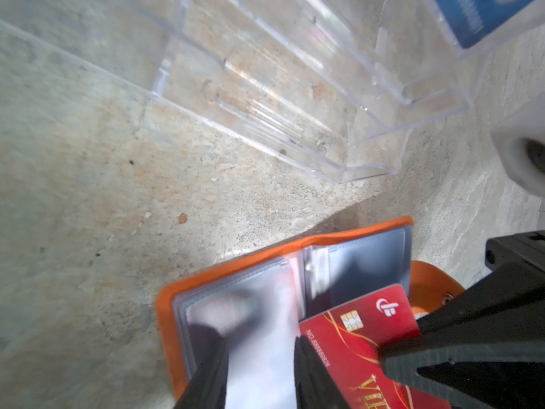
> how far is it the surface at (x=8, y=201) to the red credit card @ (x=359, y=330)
Around 14.8 cm, point to point.
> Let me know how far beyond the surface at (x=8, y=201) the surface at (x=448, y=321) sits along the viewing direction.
Roughly 6.1 cm.
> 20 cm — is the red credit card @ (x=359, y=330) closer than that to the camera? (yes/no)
Yes
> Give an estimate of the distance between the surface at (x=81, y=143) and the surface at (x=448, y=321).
About 17.5 cm, straight-line.
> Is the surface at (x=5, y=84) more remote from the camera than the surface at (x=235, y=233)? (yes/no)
No
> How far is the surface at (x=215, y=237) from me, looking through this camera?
It's 9.4 cm away.
